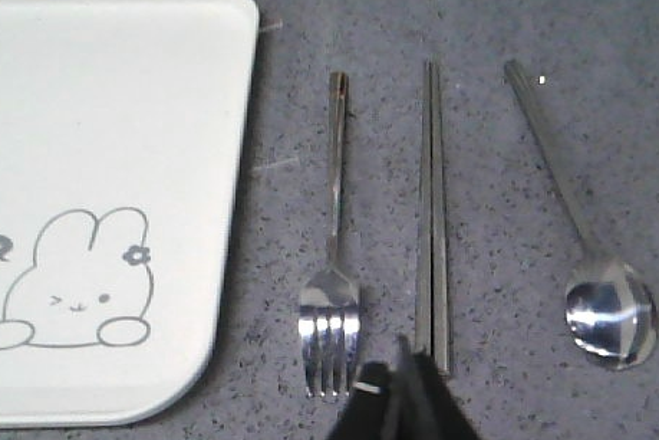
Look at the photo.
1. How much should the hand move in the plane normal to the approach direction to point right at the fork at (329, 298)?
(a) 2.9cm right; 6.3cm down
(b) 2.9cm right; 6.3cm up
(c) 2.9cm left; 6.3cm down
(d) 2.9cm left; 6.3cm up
(c) 2.9cm left; 6.3cm down
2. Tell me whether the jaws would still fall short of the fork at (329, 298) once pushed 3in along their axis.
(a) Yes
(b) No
(a) Yes
